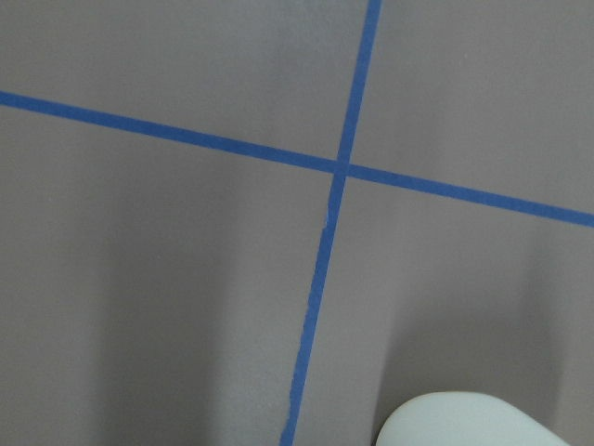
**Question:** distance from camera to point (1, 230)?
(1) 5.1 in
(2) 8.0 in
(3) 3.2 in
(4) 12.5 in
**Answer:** 4

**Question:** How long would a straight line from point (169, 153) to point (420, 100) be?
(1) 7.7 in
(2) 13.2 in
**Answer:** 1

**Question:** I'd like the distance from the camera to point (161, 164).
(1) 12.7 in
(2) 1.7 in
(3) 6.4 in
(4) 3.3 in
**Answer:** 1

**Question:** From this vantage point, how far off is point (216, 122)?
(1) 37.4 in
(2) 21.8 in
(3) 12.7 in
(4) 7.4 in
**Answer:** 3

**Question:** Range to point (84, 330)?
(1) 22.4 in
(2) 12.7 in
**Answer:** 2

